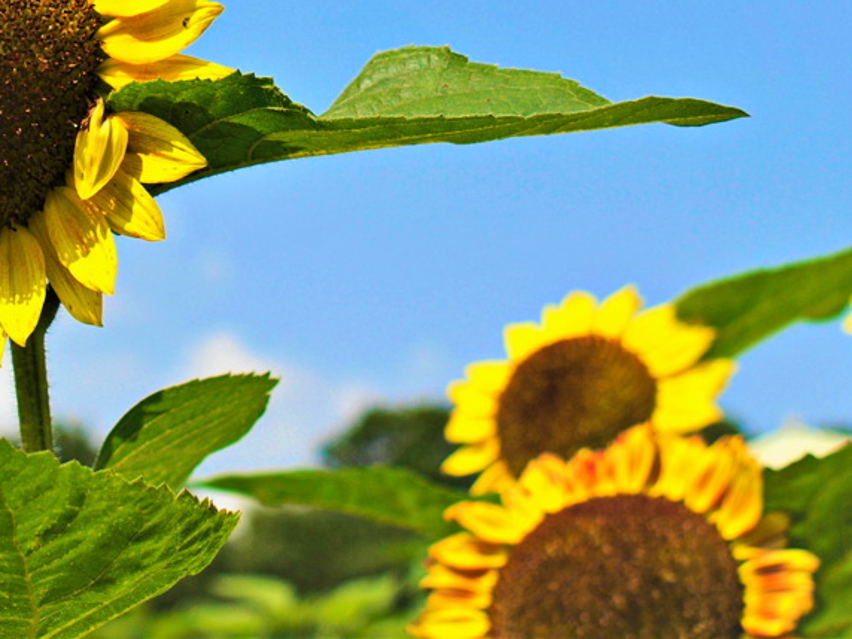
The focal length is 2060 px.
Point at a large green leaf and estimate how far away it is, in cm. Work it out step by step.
Location: (392, 110)
Edge pixels: (113, 106), (736, 110)
Span in pixels = sqrt((736 - 113)^2 + (110 - 106)^2) = 623 px
Actual span ≈ 17.2 cm
Depth = focal length * actual span / span in pixels = 2060 * 17.2 / 623 = 56.9 cm
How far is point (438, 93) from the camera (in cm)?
57.3
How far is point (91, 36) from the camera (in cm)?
63.6
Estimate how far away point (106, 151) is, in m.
0.61
